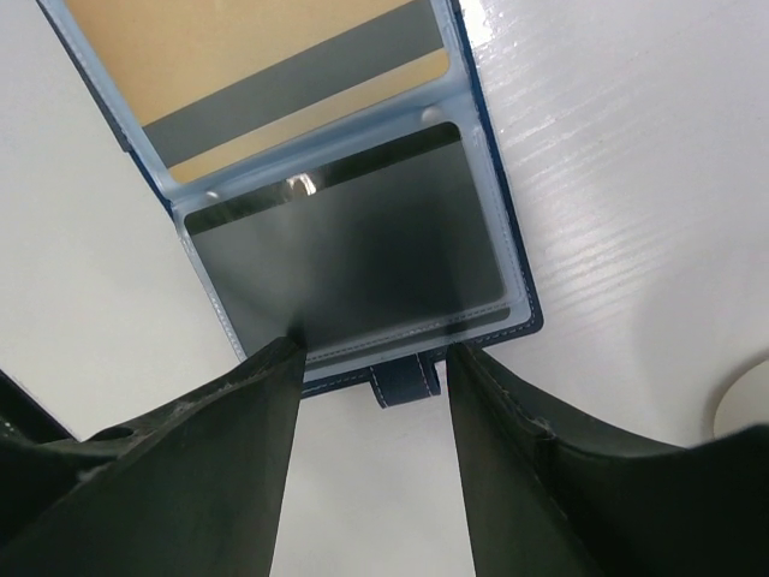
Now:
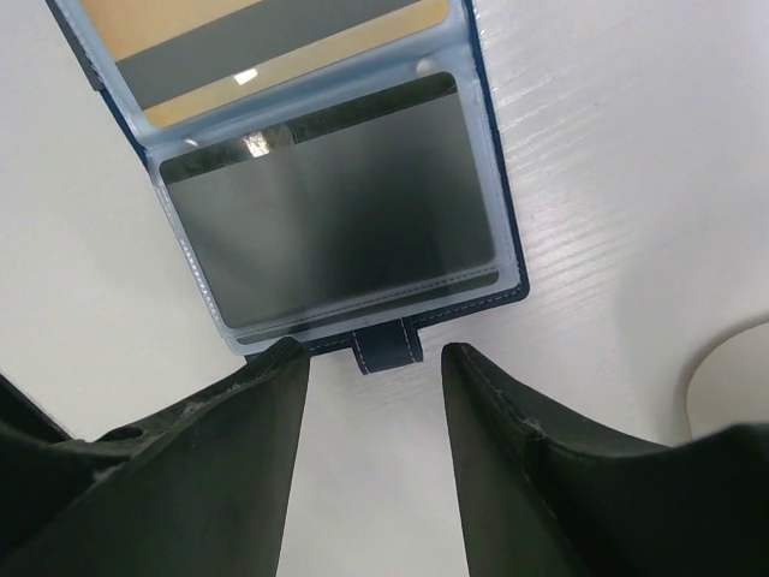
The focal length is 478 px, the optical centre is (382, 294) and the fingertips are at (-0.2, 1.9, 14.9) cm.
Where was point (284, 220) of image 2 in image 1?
[301, 264]
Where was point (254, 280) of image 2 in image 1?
[275, 321]
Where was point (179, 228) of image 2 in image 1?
[205, 277]
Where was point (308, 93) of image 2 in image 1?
[318, 146]
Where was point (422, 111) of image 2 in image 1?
[428, 159]
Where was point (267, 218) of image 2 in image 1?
[285, 263]
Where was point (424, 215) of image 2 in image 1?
[434, 257]
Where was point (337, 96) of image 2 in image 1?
[346, 148]
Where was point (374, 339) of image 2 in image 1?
[391, 374]
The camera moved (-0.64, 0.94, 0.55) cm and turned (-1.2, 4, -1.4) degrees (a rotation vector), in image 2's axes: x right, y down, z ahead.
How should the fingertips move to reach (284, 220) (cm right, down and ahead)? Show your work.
Same point in image 1: (301, 264)
Lens distortion: small
Without the rotation = (301, 264) rotated by (1.2, -4, 1.4) degrees = (267, 251)
Disparity in y = 251 - 220 = 31 px
Pixels from centre = 251 - 294 = -43 px
Depth = (focal length * move down - pixels from centre * move ahead) / disparity = (478 * 0.94 - (-43) * 0.55) / 31 = (449.32 - (-23.65)) / 31 = 472.97 / 31 = 15.3 cm
Right of the camera = (x - centre x) * depth / focal length = (284 - 382) * 15.3 / 478 = -3.1 cm
Down from the camera = (y - centre y) * depth / focal length = (220 - 294) * 15.3 / 478 = -2.4 cm
Offset = (right, down, depth) - fingertips = (-3.1, -2.4, 15.3) - (-0.2, 1.9, 14.9) = (-2.9, -4.3, 0.4) cm
Between the fingers? no
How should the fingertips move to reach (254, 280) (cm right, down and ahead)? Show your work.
Same point in image 1: (275, 321)
Lens distortion: small
Without the rotation = (275, 321) rotated by (1.2, -4, 1.4) degrees = (239, 308)
Disparity in y = 308 - 280 = 28 px
Pixels from centre = 308 - 294 = 14 px
Depth = (focal length * move down - pixels from centre * move ahead) / disparity = (478 * 0.94 - 14 * 0.55) / 28 = (449.32 - 7.7) / 28 = 441.62 / 28 = 15.8 cm
Right of the camera = (x - centre x) * depth / focal length = (254 - 382) * 15.8 / 478 = -4.2 cm
Down from the camera = (y - centre y) * depth / focal length = (280 - 294) * 15.8 / 478 = -0.5 cm
Offset = (right, down, depth) - fingertips = (-4.2, -0.5, 15.8) - (-0.2, 1.9, 14.9) = (-4.0, -2.4, 0.9) cm
Between the fingers? no
